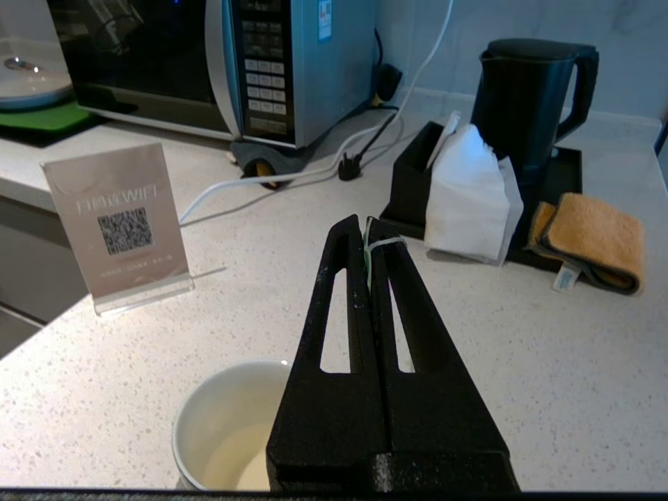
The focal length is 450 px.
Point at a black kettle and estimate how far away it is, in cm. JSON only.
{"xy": [528, 65], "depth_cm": 57.6}
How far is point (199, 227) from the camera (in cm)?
57.9
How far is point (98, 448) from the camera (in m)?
0.337
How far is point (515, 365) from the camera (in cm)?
40.5
